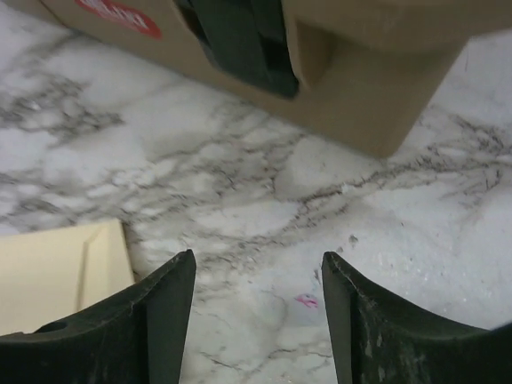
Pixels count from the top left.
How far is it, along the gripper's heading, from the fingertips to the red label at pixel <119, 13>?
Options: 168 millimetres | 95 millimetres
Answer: 168 millimetres
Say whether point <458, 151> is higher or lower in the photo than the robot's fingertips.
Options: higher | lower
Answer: higher
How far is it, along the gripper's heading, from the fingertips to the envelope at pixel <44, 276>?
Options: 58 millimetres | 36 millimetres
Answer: 58 millimetres
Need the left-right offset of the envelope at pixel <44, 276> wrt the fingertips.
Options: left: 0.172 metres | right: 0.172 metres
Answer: left: 0.172 metres
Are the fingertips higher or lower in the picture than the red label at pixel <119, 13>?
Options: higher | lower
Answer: lower
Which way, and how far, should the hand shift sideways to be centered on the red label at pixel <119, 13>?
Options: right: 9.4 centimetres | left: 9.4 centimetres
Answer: left: 9.4 centimetres
